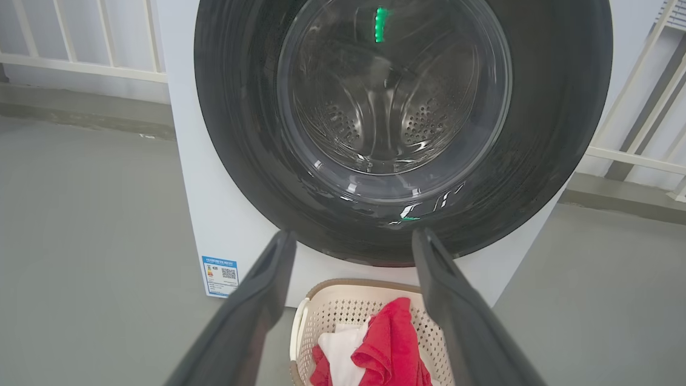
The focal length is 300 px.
Estimate the real-world distance between the spot at (582, 179) and the door at (547, 99).
Best guess: 1.454 m.
What's the distance to the door at (547, 99) from the camera position?
I'd estimate 0.357 m.
Please estimate how far the spot at (680, 158) lies from the spot at (454, 83).
They're about 1.744 m apart.
how far away is the spot at (454, 83) from the camera in this shot
Roughly 0.408 m.
